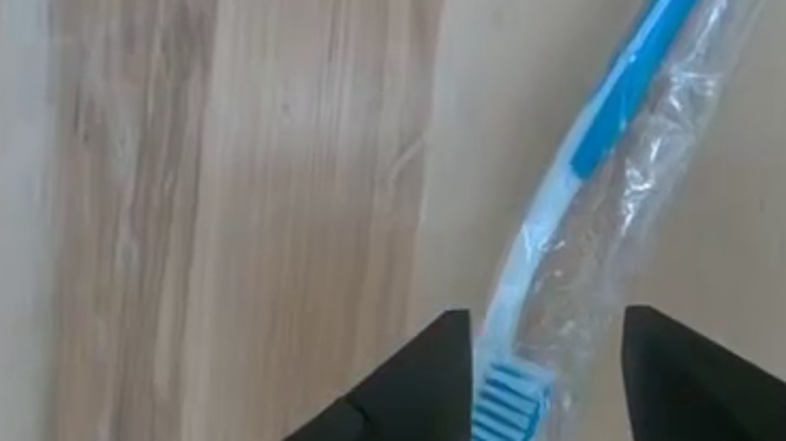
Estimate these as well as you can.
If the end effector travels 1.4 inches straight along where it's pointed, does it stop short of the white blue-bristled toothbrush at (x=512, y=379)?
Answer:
nope
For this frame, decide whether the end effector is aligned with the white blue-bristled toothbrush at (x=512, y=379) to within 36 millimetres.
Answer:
yep
